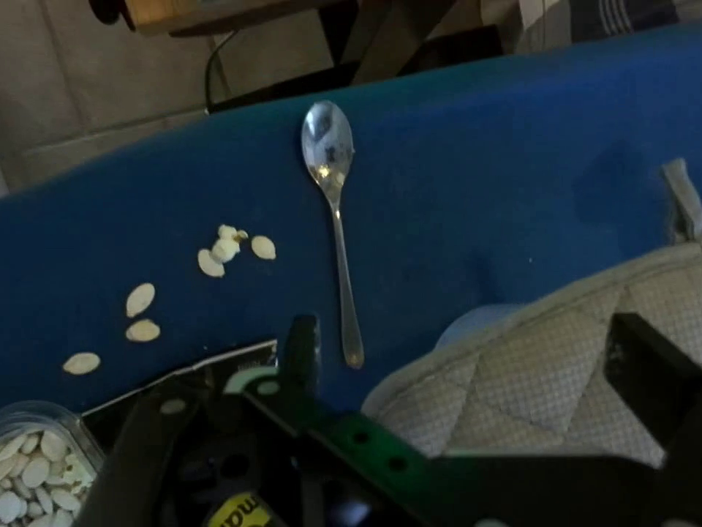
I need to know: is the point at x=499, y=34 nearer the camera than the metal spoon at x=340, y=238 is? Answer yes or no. no
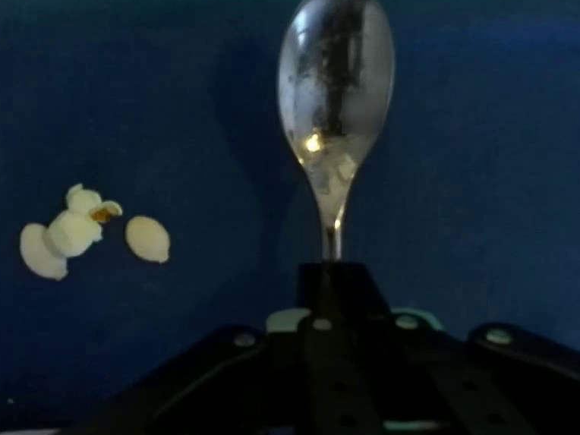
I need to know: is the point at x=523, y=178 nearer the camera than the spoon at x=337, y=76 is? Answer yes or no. no
